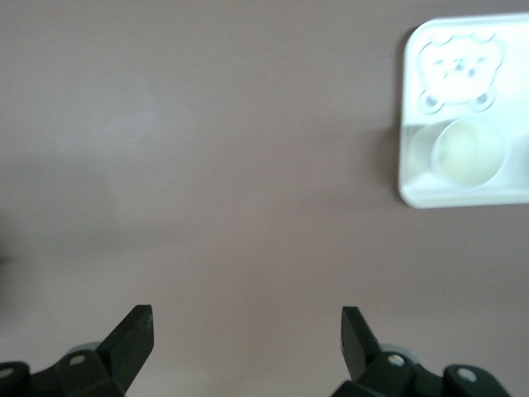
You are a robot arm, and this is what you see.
The vertical direction in the picture that takes the cream bear tray seen at x=465, y=64 to the cup seen at x=464, y=150 is down.
The gripper backs away from the cream bear tray seen at x=465, y=64 by moving to the left.
Looking at the gripper, you'd find the cup seen at x=464, y=150 off to the right in this shot.
